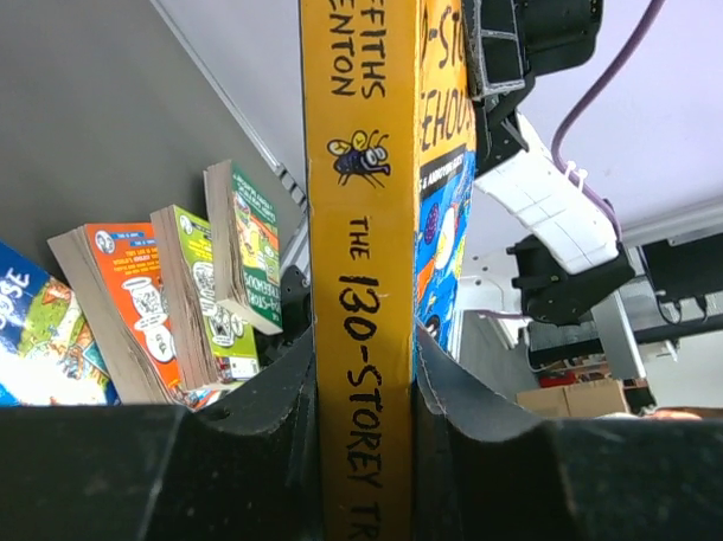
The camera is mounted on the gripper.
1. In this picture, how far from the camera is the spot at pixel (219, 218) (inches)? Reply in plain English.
The spot at pixel (219, 218) has a depth from the camera of 22.3 inches.
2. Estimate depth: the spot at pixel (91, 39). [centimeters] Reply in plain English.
The spot at pixel (91, 39) has a depth from the camera of 53.0 centimeters.
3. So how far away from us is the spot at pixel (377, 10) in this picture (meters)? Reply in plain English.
Looking through the camera, the spot at pixel (377, 10) is about 0.077 meters away.
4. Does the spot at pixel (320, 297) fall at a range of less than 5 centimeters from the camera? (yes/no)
no
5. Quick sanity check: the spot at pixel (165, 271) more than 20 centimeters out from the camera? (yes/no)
yes
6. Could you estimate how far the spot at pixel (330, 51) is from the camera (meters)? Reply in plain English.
The spot at pixel (330, 51) is at a depth of 0.079 meters.
